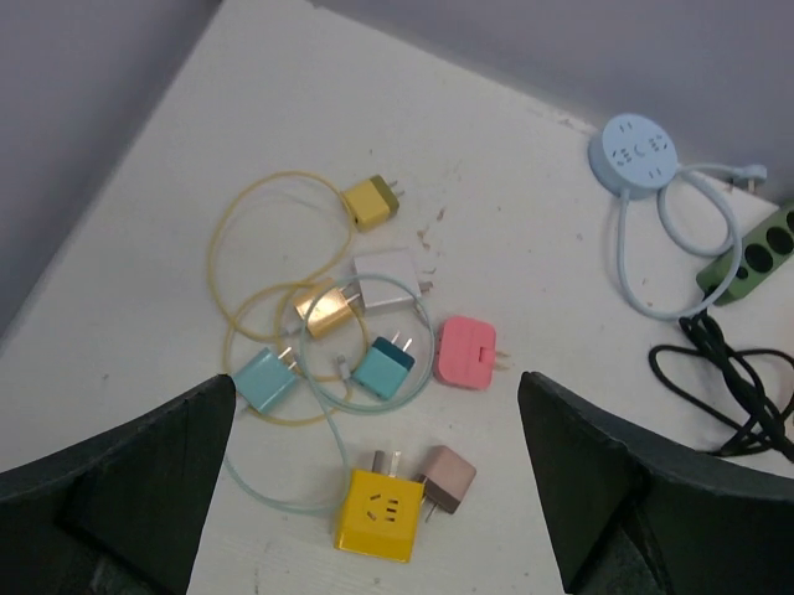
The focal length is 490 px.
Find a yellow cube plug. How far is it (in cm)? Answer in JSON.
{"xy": [379, 517], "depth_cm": 36.1}
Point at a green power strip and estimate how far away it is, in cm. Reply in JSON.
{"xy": [767, 244], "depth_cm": 56.1}
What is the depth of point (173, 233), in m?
0.449
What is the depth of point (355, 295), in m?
0.447
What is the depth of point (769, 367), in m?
0.546
